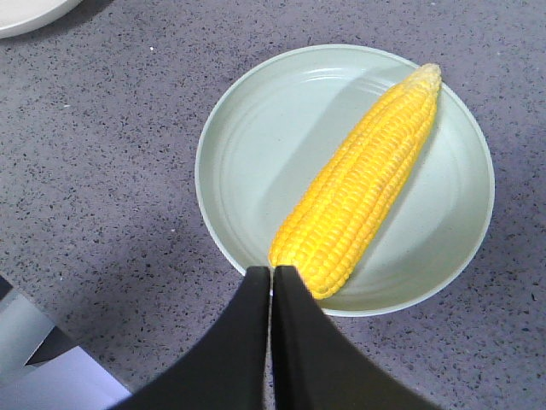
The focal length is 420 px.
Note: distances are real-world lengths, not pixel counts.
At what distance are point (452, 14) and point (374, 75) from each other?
10.9cm

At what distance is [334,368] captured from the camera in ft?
0.229

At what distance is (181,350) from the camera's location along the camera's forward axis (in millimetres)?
266

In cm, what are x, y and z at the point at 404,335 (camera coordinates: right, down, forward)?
(8.3, 9.2, 26.8)

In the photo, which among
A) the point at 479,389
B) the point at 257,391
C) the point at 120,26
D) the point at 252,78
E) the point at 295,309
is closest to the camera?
the point at 257,391

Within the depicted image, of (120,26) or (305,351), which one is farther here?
(120,26)

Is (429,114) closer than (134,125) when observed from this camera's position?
Yes

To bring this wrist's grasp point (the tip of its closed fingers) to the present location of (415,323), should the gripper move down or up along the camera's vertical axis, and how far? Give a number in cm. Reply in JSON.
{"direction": "down", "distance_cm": 5.5}

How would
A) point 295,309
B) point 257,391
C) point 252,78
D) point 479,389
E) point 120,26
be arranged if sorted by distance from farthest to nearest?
point 120,26
point 252,78
point 479,389
point 295,309
point 257,391

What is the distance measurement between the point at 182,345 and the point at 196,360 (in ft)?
0.698

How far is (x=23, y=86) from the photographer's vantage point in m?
0.341

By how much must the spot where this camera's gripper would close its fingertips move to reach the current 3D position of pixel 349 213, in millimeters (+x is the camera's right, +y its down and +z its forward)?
(44, -16, 127)

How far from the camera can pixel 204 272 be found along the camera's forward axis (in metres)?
0.284

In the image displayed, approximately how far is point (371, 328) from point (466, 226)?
0.294 ft

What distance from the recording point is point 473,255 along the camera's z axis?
0.847 ft

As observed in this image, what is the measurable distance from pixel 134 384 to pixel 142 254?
8.1 cm

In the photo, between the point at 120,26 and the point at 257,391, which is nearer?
the point at 257,391

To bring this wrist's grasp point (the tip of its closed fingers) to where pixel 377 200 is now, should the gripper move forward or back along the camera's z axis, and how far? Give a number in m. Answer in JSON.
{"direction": "forward", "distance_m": 0.134}

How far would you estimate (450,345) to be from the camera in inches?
10.45

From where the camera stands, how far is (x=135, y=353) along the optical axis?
0.871 feet

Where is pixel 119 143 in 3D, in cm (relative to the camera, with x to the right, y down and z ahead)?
(-11.7, -3.5, 32.1)

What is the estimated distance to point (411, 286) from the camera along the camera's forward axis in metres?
0.258

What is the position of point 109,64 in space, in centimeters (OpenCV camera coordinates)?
(-13.5, -10.3, 34.8)

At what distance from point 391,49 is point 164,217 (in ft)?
0.744

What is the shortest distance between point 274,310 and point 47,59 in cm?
34.2

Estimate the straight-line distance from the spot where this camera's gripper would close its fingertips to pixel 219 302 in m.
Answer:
0.166

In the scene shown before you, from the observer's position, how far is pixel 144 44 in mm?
355
